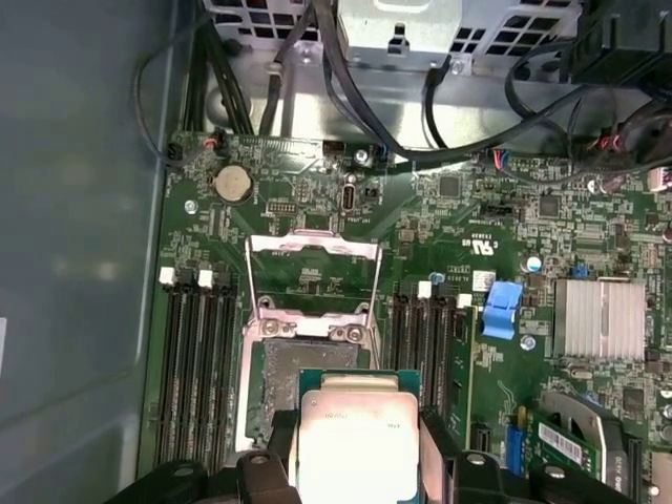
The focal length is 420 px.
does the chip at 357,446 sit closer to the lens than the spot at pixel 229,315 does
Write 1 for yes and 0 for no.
1
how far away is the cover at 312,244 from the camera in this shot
It's about 22.8 centimetres away.
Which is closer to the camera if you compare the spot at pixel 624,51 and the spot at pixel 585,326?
The closer one is the spot at pixel 624,51.
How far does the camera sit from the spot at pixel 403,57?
I'd estimate 16.5 centimetres.
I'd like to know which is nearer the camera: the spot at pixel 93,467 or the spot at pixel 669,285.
Closer: the spot at pixel 93,467
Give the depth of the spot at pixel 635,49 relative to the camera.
Roughly 16.8 centimetres from the viewpoint.
